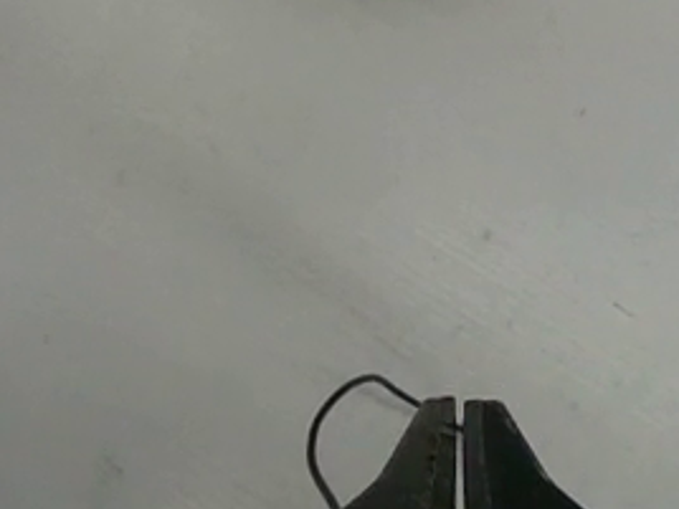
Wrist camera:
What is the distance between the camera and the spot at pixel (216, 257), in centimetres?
Estimated at 39.2 centimetres.
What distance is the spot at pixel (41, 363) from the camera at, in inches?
15.4 inches from the camera.
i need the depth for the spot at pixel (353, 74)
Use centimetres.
It's roughly 39.8 centimetres from the lens.
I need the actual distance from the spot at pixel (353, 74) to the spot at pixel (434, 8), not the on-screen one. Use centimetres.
Roughly 4.3 centimetres in a straight line.
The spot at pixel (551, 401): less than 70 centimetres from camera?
Yes.
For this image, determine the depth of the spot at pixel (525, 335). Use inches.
Roughly 15.3 inches.
